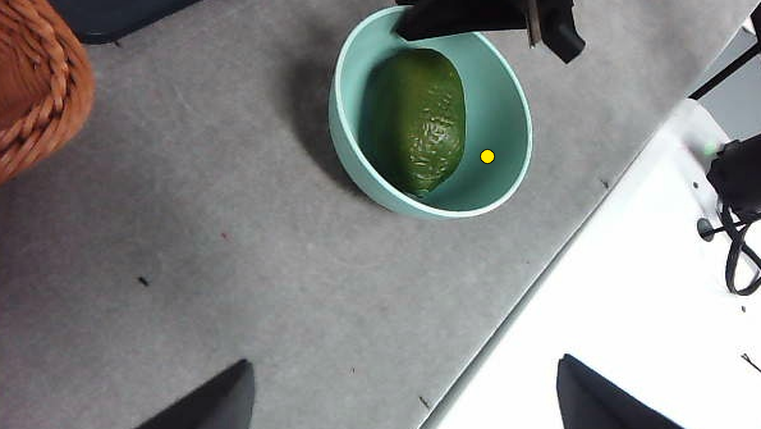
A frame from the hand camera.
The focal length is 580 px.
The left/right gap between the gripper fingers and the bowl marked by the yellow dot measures 48 mm to the right.
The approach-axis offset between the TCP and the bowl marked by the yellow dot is 241 mm.
